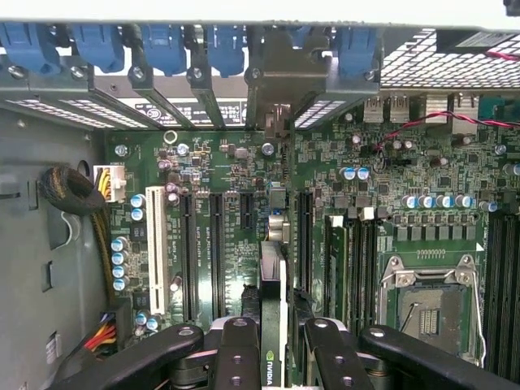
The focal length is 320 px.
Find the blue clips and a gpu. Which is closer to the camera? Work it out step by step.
Blue clips: pixel (163, 45), depth ~ 9.6 cm
Gpu: pixel (275, 326), depth ~ 13.1 cm
Comparison: 9.6 < 13.1
Closer to the camera: blue clips
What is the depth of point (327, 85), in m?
0.114
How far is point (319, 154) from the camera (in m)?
0.225
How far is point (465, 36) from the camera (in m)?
0.085
